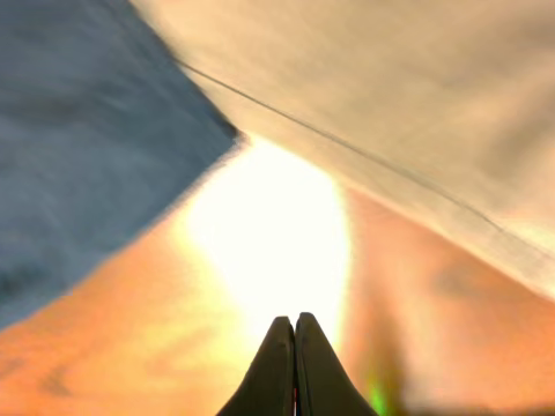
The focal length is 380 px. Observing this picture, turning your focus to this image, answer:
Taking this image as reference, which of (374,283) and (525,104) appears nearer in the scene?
(525,104)

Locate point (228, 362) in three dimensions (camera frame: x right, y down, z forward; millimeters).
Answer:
(-39, 124, 302)

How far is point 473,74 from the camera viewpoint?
0.582ft

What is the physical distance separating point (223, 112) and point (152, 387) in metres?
0.253

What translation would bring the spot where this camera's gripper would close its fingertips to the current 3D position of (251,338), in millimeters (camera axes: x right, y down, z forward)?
(-23, 64, 191)

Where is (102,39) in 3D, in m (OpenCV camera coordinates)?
(-0.083, -0.080, 0.179)

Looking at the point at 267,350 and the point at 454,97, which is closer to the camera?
the point at 267,350

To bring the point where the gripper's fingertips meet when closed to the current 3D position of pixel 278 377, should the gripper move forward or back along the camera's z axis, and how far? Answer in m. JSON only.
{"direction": "back", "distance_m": 0.029}

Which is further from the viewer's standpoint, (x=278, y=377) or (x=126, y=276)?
(x=126, y=276)

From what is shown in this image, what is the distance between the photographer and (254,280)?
0.835 ft

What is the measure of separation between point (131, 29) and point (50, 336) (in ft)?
0.792

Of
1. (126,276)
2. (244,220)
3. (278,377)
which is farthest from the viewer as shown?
(126,276)

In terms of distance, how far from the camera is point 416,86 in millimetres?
182

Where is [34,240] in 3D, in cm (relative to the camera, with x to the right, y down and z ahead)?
(-15.5, 2.1, 24.4)

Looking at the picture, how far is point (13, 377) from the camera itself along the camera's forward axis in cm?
32.1

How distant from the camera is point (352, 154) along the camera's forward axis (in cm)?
20.3

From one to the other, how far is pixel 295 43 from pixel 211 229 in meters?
0.119

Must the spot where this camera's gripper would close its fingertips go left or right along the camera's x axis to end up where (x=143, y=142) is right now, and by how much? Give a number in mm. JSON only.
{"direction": "left", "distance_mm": 76}

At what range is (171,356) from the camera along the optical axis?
30.0cm

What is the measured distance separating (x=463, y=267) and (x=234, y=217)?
0.501 ft

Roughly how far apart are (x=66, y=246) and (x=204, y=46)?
0.158 meters

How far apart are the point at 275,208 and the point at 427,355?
17.8 centimetres

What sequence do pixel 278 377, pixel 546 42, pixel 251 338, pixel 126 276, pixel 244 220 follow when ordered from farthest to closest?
pixel 251 338, pixel 126 276, pixel 244 220, pixel 546 42, pixel 278 377

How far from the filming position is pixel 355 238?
0.766ft

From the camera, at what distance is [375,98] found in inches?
7.36

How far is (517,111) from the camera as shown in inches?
7.21

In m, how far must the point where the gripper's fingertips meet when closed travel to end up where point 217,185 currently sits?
0.137
